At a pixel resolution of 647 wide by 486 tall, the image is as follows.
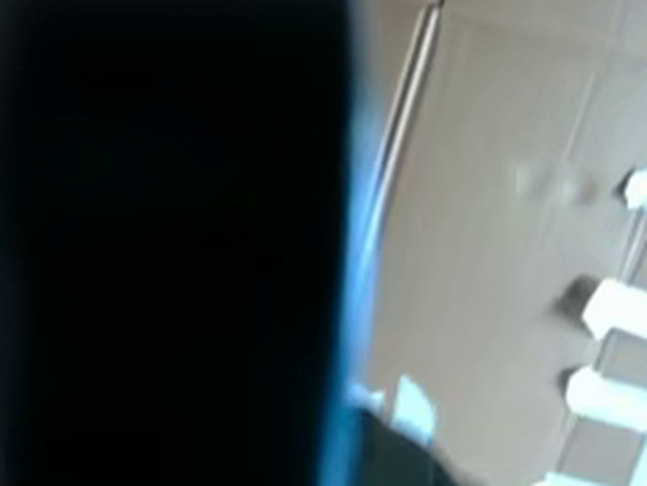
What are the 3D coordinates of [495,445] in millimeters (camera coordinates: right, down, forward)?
(206, 250, 1177)

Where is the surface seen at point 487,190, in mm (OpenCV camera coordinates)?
(179, -61, 1067)

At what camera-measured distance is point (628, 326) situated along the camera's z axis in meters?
1.152

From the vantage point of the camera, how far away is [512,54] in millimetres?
1024

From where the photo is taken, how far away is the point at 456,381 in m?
1.138

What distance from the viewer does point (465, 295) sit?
1104 mm

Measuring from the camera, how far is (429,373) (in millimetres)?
1129

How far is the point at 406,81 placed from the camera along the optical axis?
1.013m

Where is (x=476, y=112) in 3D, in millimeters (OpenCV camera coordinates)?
(163, -145, 1037)

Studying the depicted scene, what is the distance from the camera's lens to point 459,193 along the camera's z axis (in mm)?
1062

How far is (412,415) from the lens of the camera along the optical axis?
1.145 metres

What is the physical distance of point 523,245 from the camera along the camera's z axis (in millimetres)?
1096
